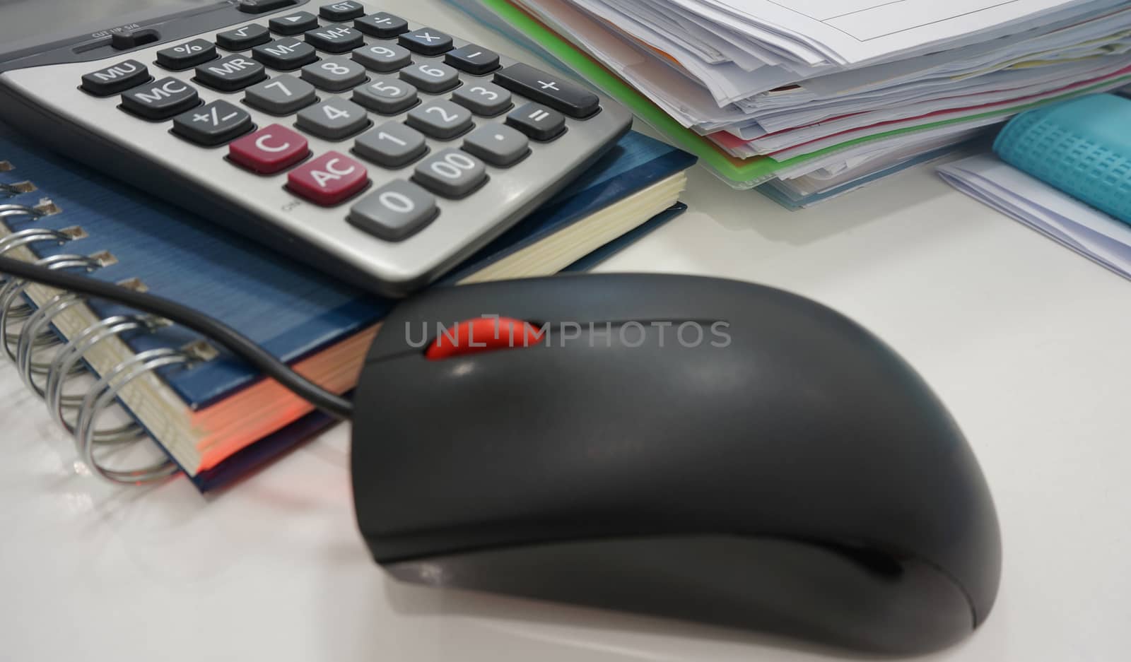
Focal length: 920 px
How much is the width of the metal spiral binding @ (107, 399)? Measure in centimetres. Tell me briefly. Maybe 2.2 centimetres.
Is the width of the black computer mouse @ (673, 460) above 7 centimetres? no
How wide does the mouse scroll wheel @ (483, 337) measure? Measure in centimetres. Tell me briefly. It measures about 0.6 centimetres.
How far away does the gray calculator button @ (394, 210) sit from the point where this was shot? Measure in centimetres. Tell me briefly. Approximately 17.7 centimetres.
